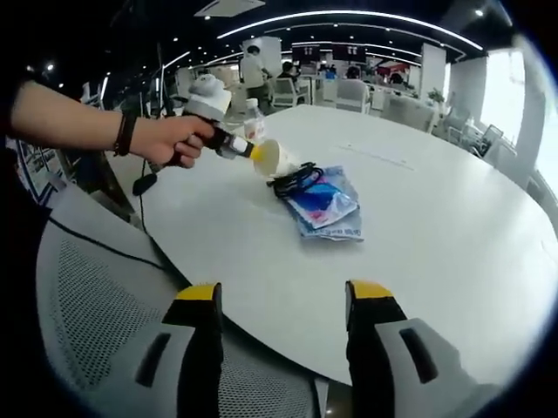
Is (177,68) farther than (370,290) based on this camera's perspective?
Yes

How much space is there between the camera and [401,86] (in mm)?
3613

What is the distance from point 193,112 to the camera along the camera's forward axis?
0.231 metres

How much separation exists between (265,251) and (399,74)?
5958 mm

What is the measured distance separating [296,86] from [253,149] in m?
3.107

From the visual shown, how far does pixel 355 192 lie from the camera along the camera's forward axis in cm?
36.0

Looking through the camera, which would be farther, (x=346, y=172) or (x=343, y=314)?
(x=346, y=172)

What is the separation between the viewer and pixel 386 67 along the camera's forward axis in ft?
11.531

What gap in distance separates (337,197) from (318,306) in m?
0.176

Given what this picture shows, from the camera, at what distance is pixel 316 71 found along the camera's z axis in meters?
2.917

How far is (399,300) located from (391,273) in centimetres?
4.7

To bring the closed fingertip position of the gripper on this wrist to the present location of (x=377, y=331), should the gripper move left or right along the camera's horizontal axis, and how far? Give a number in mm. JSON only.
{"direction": "right", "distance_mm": 28}

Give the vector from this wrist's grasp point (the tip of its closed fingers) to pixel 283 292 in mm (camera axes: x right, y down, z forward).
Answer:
(-10, 67, 110)

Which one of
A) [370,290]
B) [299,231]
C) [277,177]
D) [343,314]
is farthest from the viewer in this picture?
[277,177]

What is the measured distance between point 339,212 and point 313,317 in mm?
178

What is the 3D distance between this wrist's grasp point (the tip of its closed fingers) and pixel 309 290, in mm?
129

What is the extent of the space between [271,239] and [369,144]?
0.526m

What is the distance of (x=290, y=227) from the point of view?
1.076 ft

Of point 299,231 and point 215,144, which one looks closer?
point 215,144

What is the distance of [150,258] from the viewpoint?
268 millimetres

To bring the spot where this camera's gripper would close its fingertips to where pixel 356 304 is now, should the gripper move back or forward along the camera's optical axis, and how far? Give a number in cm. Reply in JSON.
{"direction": "back", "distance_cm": 4.6}

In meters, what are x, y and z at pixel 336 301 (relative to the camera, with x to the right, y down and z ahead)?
(0.073, 0.132, 0.219)

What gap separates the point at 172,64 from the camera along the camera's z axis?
3.800m

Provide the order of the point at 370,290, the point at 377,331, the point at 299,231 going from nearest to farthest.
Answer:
the point at 377,331 < the point at 370,290 < the point at 299,231

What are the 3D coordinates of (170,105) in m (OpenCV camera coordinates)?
(-0.543, -0.481, 0.675)

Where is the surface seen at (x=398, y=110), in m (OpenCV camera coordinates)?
(0.897, -0.739, 1.086)

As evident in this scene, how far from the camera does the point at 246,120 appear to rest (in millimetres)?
467
